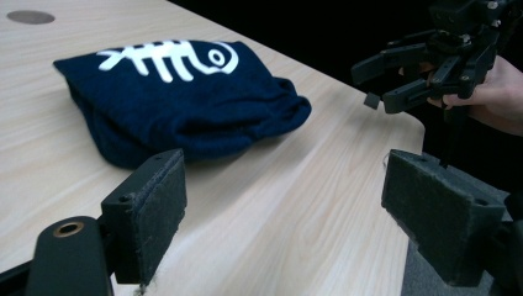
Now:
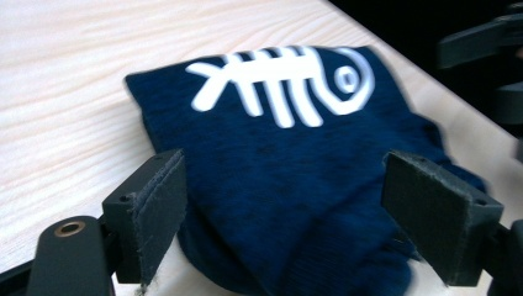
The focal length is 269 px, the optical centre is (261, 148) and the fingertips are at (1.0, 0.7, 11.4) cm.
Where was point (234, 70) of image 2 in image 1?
[129, 52]
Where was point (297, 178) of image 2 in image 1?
[174, 104]
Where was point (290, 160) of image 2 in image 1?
[169, 97]
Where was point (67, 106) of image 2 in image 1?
[12, 95]
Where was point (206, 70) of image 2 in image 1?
[109, 53]
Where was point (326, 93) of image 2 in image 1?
[197, 63]
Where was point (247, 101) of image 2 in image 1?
[138, 67]
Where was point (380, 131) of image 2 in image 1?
[244, 84]
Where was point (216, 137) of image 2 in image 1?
[116, 84]
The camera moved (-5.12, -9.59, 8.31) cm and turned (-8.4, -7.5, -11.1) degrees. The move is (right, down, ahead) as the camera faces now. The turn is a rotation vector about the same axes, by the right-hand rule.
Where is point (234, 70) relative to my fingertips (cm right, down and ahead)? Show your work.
In image 1: (129, 52)
Lens distortion: small
With the camera's turn undone = (129, 52) rotated by (8.4, 7.5, 11.1) degrees = (187, -10)
Parallax in y = -10 - 70 = -80 px
Pixels from centre = -10 - 148 = -158 px
Depth = (focal length * move down - pixels from centre * move ahead) / parallax = (269 * (-9.59) - (-158) * 8.31) / (-80) = (-2579.71 - (-1312.98)) / (-80) = -1266.73 / (-80) = 15.8 cm
Right of the camera = (x - centre x) * depth / focal length = (234 - 261) * 15.8 / 269 = -1.6 cm
Down from the camera = (y - centre y) * depth / focal length = (70 - 148) * 15.8 / 269 = -4.6 cm
Offset = (right, down, depth) - fingertips = (-1.6, -4.6, 15.8) - (1.0, 0.7, 11.4) = (-2.6, -5.3, 4.4) cm
Would closing now pinch that exact spot? no
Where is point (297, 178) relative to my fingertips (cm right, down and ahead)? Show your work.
In image 1: (174, 104)
Lens distortion: small
With the camera's turn undone = (174, 104) rotated by (8.4, 7.5, 11.1) degrees = (223, 52)
Parallax in y = 52 - 178 = -126 px
Pixels from centre = 52 - 148 = -96 px
Depth = (focal length * move down - pixels from centre * move ahead) / parallax = (269 * (-9.59) - (-96) * 8.31) / (-126) = (-2579.71 - (-797.76)) / (-126) = -1781.95 / (-126) = 14.1 cm
Right of the camera = (x - centre x) * depth / focal length = (297 - 261) * 14.1 / 269 = 1.9 cm
Down from the camera = (y - centre y) * depth / focal length = (178 - 148) * 14.1 / 269 = 1.6 cm
Offset = (right, down, depth) - fingertips = (1.9, 1.6, 14.1) - (1.0, 0.7, 11.4) = (0.9, 0.9, 2.7) cm
Would closing now pinch that exact spot? no
